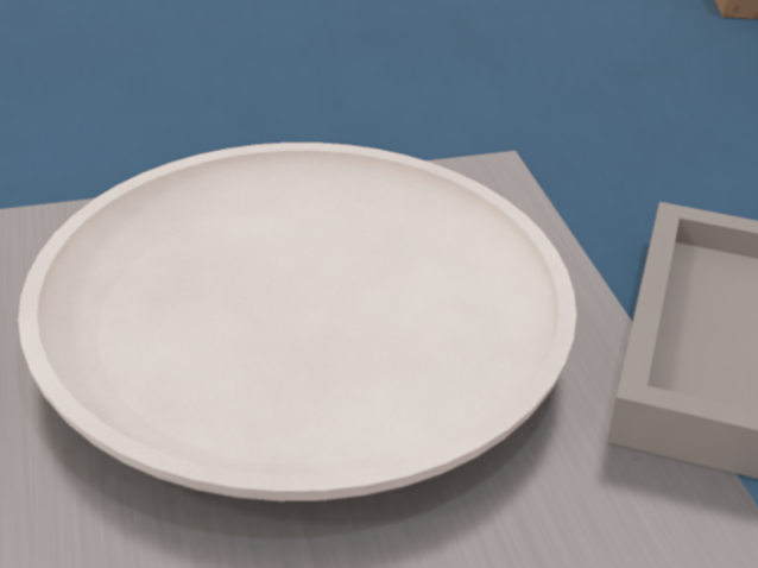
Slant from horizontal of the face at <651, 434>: 90 deg
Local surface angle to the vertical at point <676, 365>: 90 deg
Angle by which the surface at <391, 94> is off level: 0 deg
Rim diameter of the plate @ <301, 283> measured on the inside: 13 cm
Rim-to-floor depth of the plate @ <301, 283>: 1 cm
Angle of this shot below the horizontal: 38 deg
